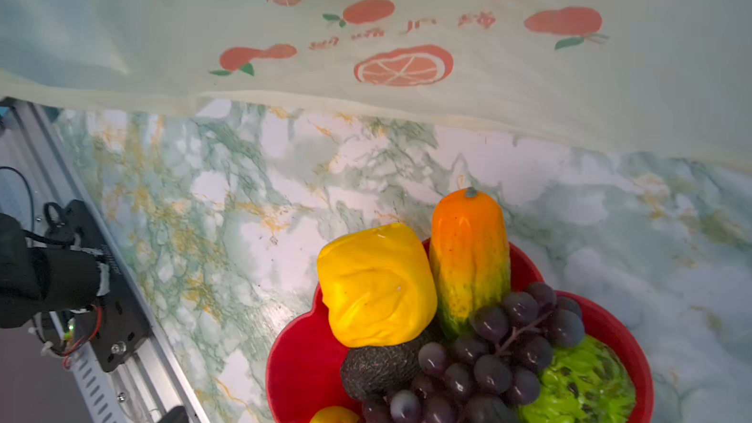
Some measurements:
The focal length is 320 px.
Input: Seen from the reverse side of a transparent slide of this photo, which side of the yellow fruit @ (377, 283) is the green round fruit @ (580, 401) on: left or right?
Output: left
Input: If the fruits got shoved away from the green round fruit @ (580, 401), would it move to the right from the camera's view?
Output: no
